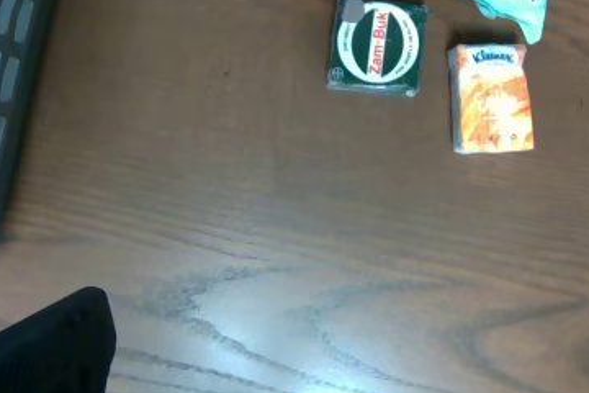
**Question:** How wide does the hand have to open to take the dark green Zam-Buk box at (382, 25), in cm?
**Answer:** 6

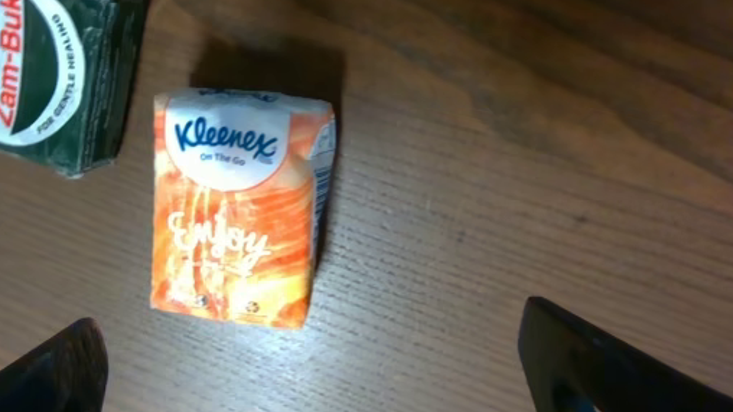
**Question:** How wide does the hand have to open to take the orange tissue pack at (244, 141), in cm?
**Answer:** 5

